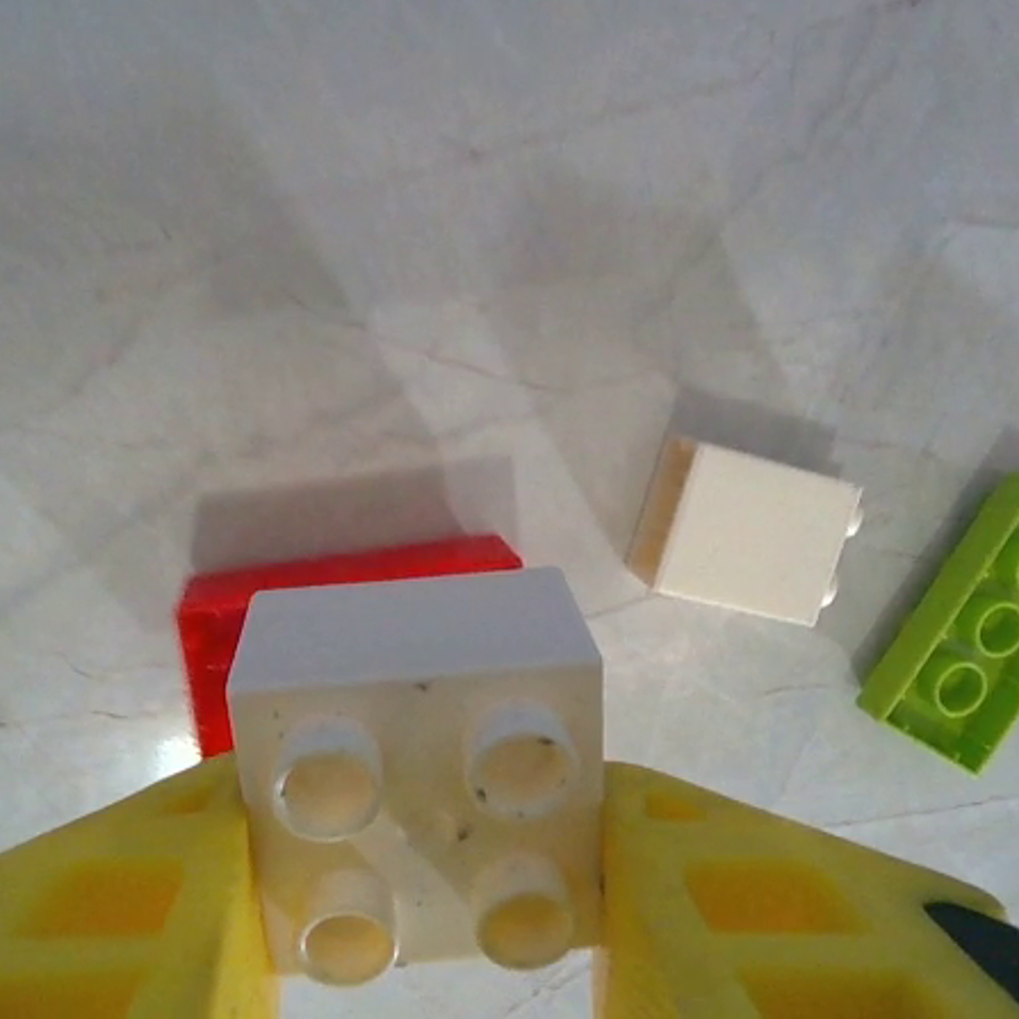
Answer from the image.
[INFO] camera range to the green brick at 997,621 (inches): 8.0
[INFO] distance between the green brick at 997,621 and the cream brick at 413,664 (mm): 182
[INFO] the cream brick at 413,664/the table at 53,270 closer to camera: cream brick
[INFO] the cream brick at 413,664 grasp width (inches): 1.2
